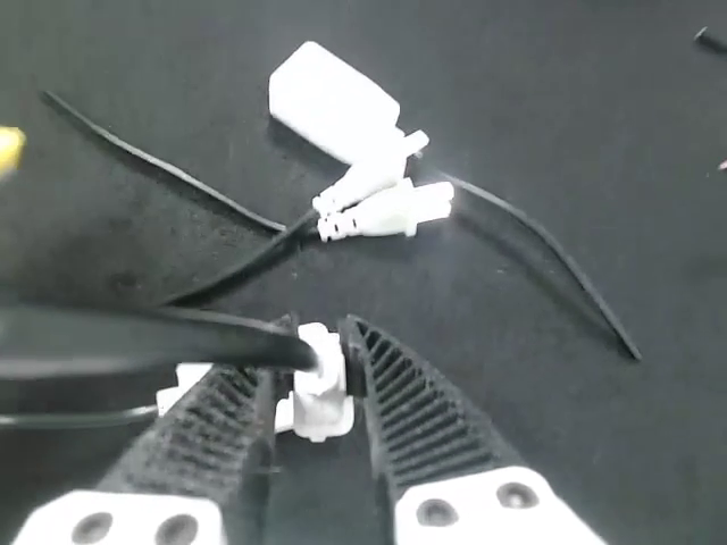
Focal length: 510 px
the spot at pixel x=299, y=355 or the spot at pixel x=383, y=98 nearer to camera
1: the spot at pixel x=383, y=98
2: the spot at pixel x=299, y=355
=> 2
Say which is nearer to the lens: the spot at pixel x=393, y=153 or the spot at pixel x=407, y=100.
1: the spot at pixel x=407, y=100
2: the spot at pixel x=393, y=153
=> 2
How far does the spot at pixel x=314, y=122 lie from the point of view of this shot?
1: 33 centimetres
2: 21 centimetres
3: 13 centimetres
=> 2
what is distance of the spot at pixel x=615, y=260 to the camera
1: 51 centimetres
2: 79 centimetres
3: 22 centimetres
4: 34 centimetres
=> 3
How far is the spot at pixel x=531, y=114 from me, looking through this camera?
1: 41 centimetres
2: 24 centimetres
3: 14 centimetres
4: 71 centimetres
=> 2
